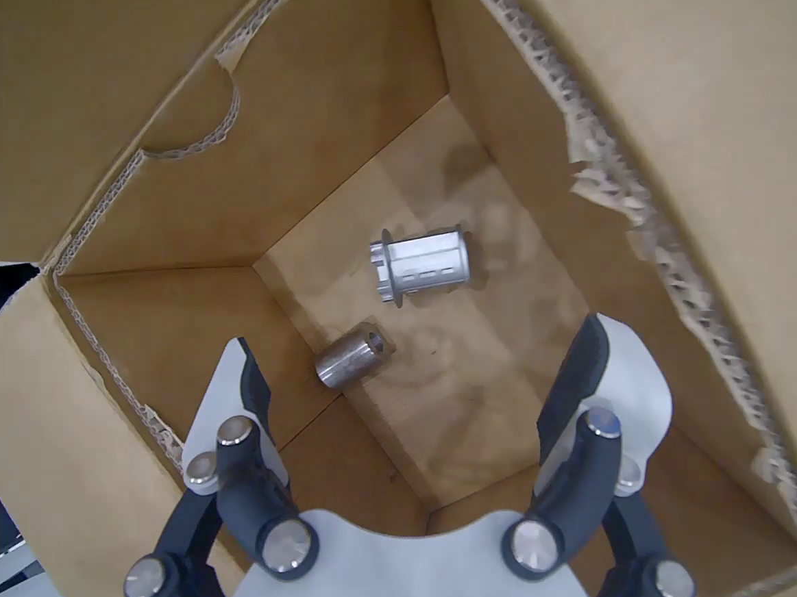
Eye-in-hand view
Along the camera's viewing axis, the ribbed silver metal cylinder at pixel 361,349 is 25.1 cm out.
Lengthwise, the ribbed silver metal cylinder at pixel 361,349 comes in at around 5.7 cm.
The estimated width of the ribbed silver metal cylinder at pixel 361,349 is 3.4 cm.
